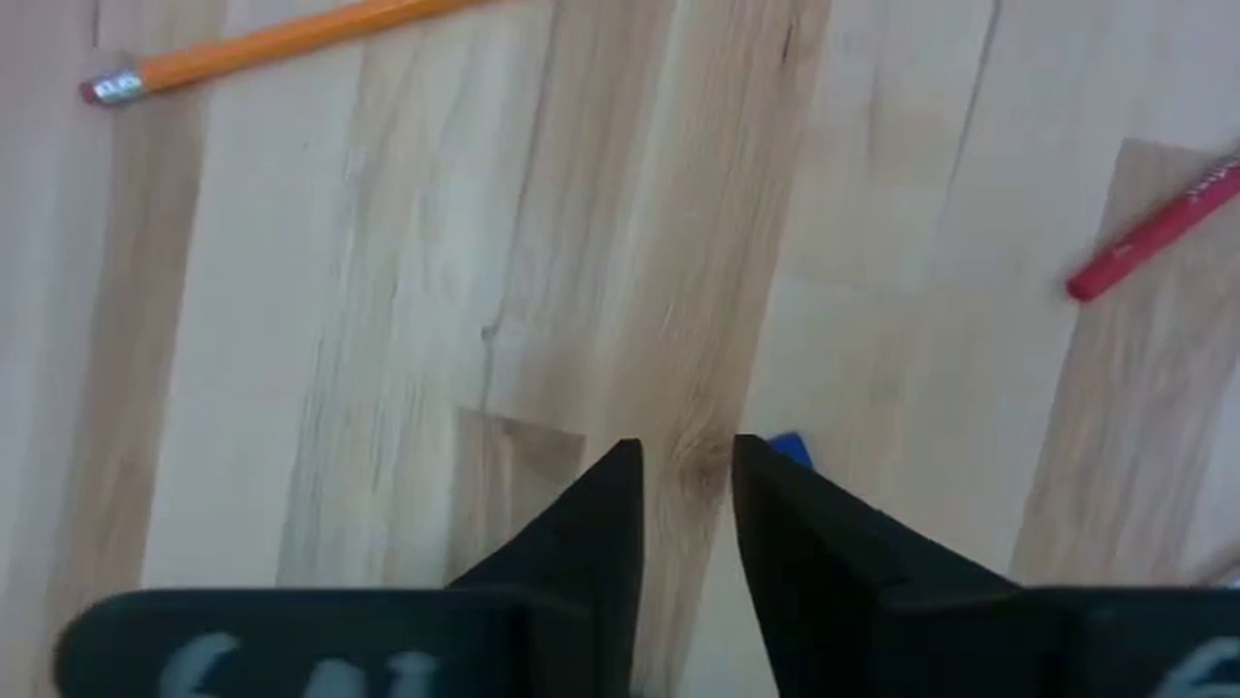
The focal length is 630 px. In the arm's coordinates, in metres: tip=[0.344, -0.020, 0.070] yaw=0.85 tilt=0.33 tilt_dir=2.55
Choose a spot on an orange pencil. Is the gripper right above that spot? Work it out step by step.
Orange pencil: pixel (200, 61)
Where the gripper would land: (673, 413)
Gap right in the image: about -0.139 m
Gap up in the image: about 0.103 m
Image right, in the arm's axes = (cos(yaw), sin(yaw)) = (cos(0.85), sin(0.85)) = (0.660, 0.751)
Image up, in the arm's axes = (-sin(yaw), cos(yaw)) = (-0.751, 0.660)
Move = gap right * image right + gap up * image up = -0.139 * (0.660, 0.751) + 0.103 * (-0.751, 0.660) = (-0.169, -0.036) m
Goal = tip + move = (0.344, -0.020) + (-0.169, -0.036) = (0.175, -0.056) m
Distance to move = sqrt((-0.169)^2 + (-0.036)^2) = 0.173 m
Lined up (within 0.02 m)? 0.173 >= 0.02, so no
